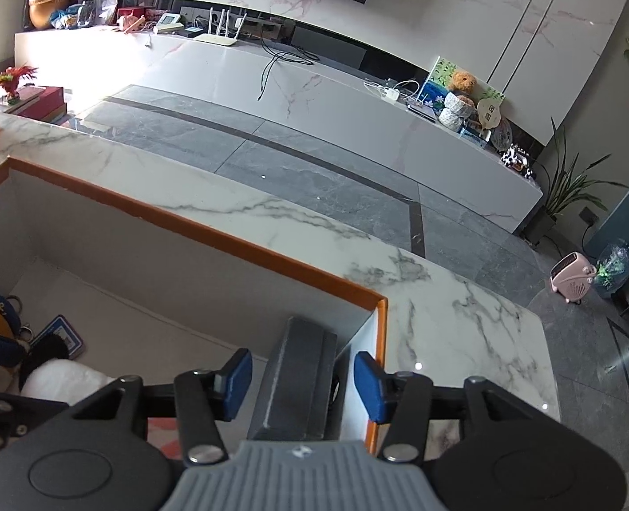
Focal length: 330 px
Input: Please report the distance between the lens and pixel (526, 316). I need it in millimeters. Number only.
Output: 436
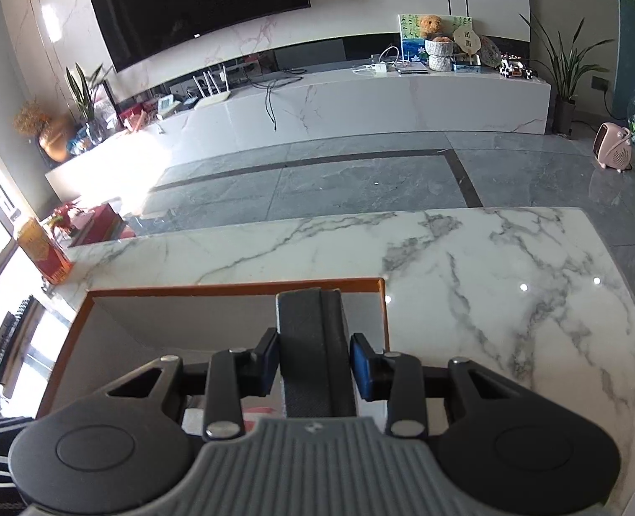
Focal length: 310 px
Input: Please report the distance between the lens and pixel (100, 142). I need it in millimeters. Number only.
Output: 1659
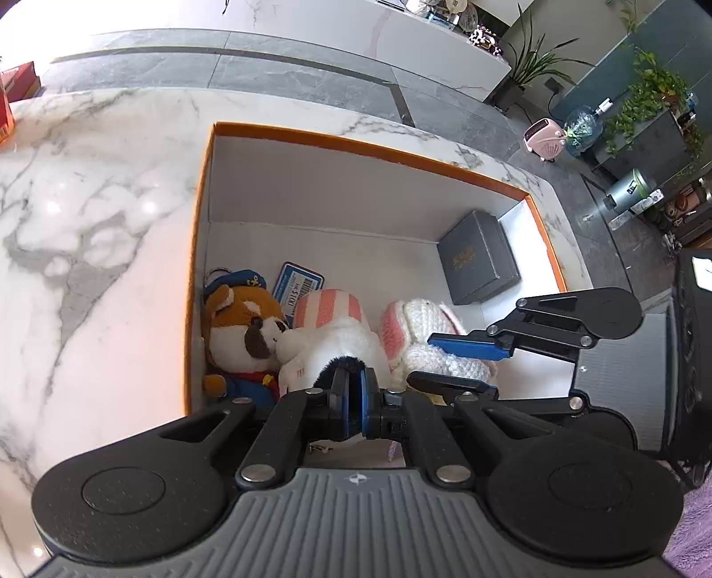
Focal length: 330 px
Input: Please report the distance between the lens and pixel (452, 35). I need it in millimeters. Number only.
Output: 1209
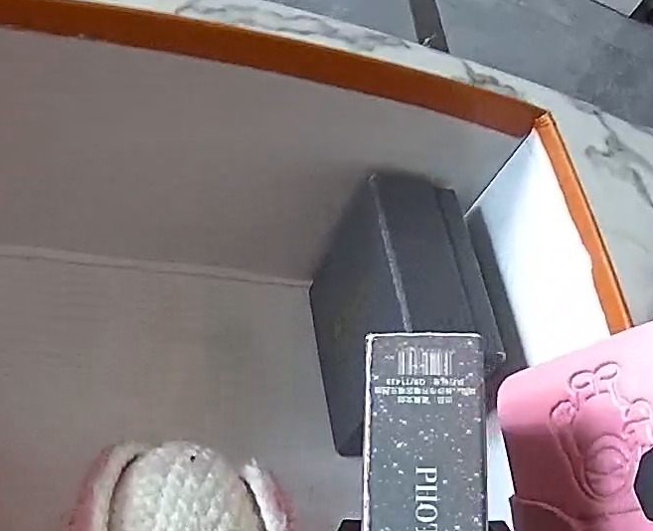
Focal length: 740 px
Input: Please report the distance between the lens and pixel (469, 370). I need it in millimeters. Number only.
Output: 132
